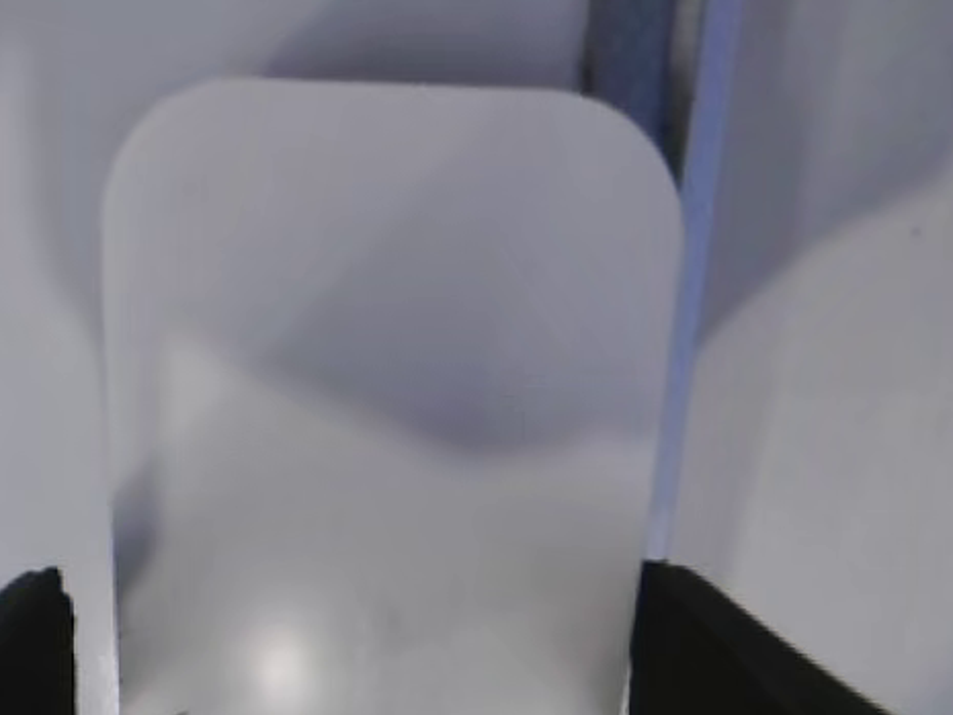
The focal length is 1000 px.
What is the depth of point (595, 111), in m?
0.11
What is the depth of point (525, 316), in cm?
10.8
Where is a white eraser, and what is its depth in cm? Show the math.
Pixel: (386, 439)
Edges: (117, 514), (646, 514)
Size in pixels = 646 - 117 = 529 px
Physical size: about 5.9 cm
Depth = focal length * physical size / size in pixels = 1000 * 5.9 / 529 = 11.2 cm
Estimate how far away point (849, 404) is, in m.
0.15
